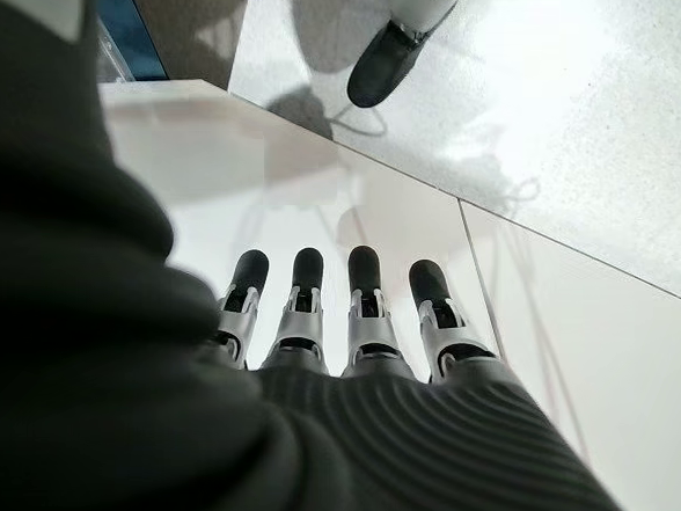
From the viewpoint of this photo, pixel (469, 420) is 0.066 m away.
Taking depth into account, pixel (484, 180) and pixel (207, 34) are 0.466 m apart.
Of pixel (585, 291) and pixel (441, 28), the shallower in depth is pixel (585, 291).
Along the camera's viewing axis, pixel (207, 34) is 0.517 m out.
